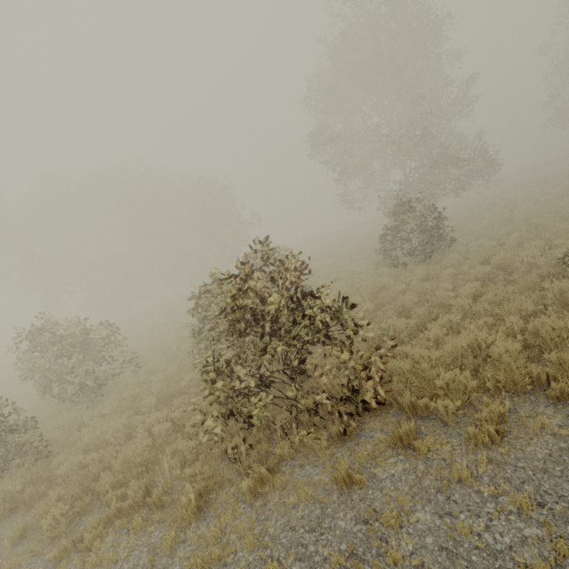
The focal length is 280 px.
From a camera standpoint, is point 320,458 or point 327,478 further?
point 320,458

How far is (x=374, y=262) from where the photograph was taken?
1644 cm

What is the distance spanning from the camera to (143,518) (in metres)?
4.88

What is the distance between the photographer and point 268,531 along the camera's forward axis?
3.96 meters

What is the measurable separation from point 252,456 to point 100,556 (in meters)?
2.69

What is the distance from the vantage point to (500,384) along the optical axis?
4.75m

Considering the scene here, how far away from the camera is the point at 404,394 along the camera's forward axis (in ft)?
17.0

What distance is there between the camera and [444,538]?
3227mm

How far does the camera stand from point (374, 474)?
4254mm

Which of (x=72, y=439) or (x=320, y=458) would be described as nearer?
(x=320, y=458)

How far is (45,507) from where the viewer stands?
552 centimetres

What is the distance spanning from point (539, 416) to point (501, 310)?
404 centimetres

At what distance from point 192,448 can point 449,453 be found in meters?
4.89

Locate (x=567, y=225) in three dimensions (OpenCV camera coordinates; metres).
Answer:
(11.80, -2.46, 11.86)

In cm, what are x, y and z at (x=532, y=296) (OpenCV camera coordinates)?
(596, 29, 684)

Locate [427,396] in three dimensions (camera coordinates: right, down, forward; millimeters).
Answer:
(2606, 2054, 5195)

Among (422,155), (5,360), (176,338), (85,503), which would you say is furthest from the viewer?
(5,360)

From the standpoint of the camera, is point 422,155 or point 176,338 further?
point 422,155

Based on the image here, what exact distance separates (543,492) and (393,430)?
1755 millimetres

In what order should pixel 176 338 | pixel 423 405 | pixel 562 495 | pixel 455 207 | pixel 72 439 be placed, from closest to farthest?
pixel 562 495, pixel 423 405, pixel 72 439, pixel 176 338, pixel 455 207

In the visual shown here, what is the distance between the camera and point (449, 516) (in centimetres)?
341
